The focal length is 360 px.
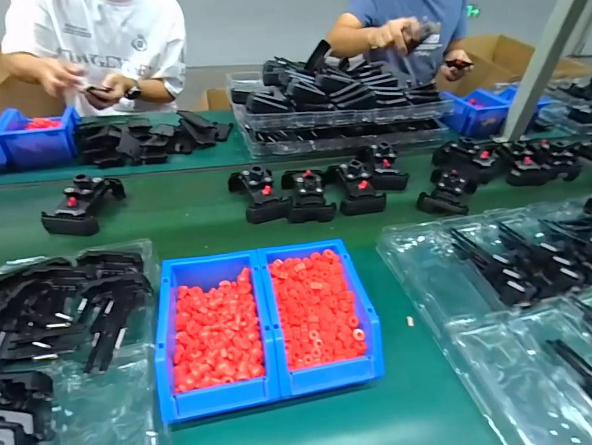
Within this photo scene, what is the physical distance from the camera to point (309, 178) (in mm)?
677

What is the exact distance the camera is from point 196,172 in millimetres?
790

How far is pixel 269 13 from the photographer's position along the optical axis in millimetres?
1449

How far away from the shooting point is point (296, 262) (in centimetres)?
49.4

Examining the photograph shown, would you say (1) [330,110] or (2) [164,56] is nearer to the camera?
(1) [330,110]

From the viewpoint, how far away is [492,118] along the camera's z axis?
0.96 m

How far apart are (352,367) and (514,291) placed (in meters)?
0.26

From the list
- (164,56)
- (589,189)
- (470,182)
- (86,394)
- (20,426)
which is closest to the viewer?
(20,426)

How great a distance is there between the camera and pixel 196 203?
717 millimetres

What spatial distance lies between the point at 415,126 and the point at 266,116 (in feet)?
1.42

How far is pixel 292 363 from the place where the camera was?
1.354 feet

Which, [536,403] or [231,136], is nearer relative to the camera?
[536,403]

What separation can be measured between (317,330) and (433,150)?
60.7 cm

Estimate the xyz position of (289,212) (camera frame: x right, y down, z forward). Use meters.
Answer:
(-0.012, -0.018, 0.671)

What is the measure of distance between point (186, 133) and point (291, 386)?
2.261 feet

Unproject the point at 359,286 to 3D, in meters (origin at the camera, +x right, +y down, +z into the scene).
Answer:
(0.079, 0.079, 0.446)

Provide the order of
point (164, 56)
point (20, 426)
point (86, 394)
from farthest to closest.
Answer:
point (164, 56)
point (86, 394)
point (20, 426)

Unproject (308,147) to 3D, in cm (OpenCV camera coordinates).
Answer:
(2.8, -17.5, 84.2)

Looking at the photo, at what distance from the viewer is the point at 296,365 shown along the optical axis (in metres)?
0.41

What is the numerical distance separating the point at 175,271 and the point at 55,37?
3.318 feet

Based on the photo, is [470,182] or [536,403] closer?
[536,403]

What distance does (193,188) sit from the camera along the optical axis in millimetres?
749

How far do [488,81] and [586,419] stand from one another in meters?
1.57
